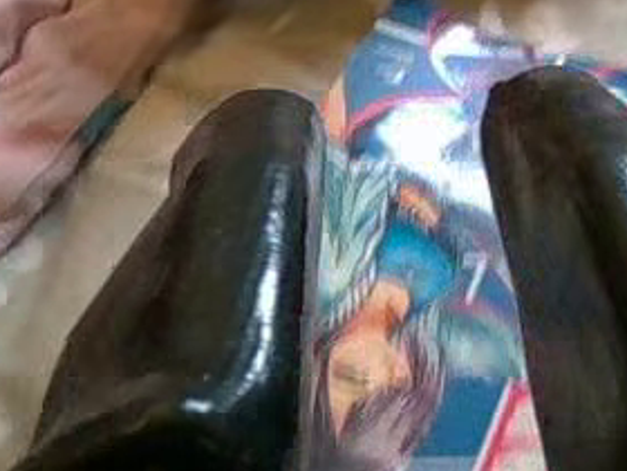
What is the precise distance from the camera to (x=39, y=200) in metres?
0.313

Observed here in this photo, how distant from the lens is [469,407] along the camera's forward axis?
0.253 metres

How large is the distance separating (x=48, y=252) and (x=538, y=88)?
0.789 ft

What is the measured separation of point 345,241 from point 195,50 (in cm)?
12.2

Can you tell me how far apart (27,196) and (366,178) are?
11.3 centimetres

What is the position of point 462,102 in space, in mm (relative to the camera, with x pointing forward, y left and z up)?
(332, -55, 50)

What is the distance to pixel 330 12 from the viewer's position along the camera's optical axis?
382 mm

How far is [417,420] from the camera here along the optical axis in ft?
0.825

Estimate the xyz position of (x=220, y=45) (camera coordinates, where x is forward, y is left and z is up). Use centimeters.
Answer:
(36.8, 3.8, 7.8)

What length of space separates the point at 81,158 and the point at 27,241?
0.038 metres

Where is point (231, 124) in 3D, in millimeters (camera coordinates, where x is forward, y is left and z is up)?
(89, 8, 11)

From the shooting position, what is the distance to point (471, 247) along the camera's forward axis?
0.289m

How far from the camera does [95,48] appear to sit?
34.7cm

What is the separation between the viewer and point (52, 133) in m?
0.325

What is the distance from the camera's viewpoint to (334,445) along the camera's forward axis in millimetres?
248

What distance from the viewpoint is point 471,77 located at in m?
0.340

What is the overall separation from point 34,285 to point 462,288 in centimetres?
13.5

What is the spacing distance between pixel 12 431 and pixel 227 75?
15.5 cm
